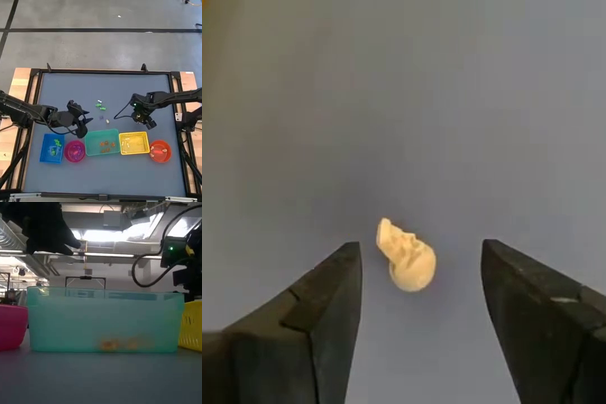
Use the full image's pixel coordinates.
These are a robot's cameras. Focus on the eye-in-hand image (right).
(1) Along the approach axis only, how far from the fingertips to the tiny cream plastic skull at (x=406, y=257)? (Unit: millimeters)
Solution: 8 millimeters
